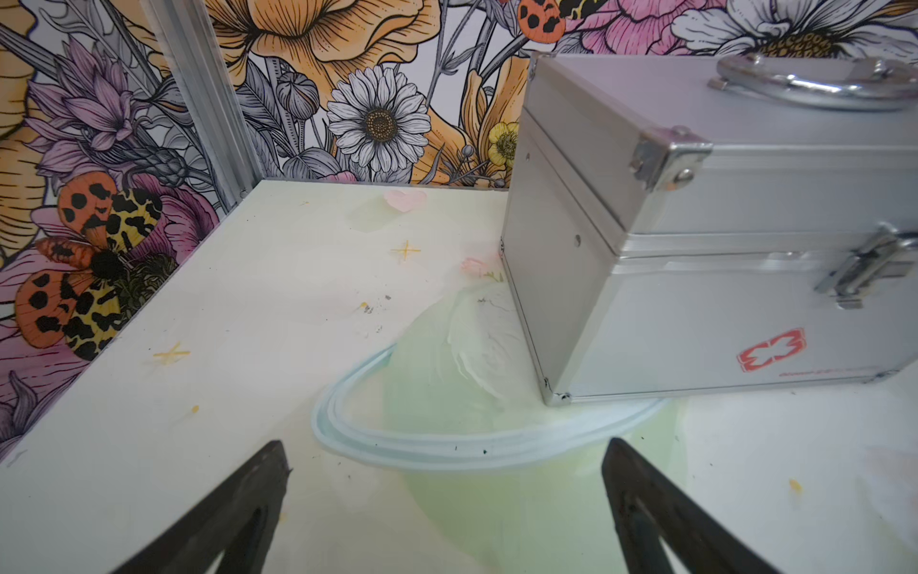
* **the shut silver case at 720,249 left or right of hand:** right
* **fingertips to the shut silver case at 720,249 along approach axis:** 0.056 m
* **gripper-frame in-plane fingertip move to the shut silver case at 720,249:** right by 0.108 m, up by 0.039 m
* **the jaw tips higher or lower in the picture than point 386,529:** higher
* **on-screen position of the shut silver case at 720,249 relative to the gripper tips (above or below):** above
